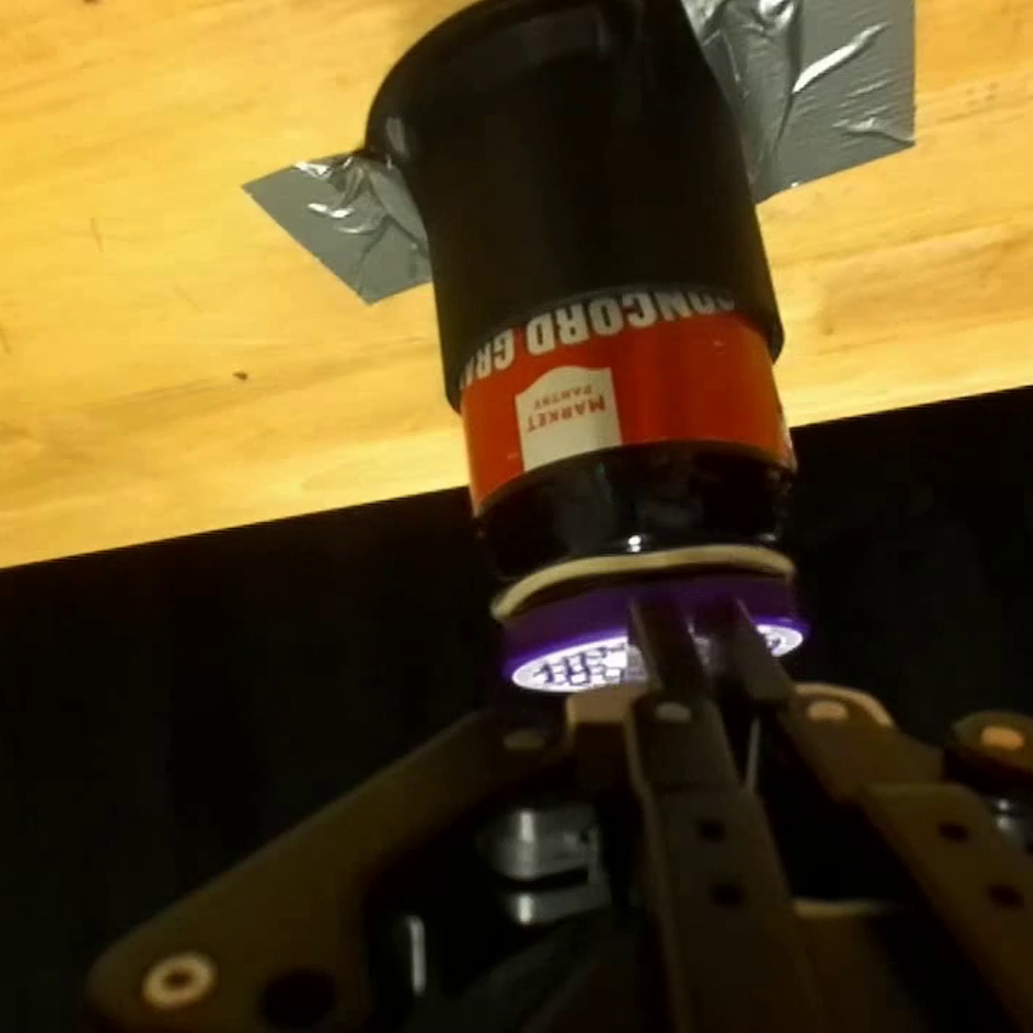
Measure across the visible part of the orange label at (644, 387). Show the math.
Actual span ≈ 6.7 cm
Edge pixels: (461, 413), (771, 370)
Span in pixels = √((771 - 461)² + (413 - 370)²) = 313 px
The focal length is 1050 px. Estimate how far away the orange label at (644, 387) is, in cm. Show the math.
Depth = focal length × actual span / span in pixels = 1050 × 6.7 / 313 = 22.5 cm
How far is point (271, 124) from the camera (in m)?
0.257
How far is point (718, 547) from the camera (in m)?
0.205
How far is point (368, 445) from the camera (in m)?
0.461
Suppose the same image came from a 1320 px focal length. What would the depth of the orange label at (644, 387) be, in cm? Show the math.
Depth = focal length × actual span / span in pixels = 1320 × 6.7 / 313 = 28.3 cm
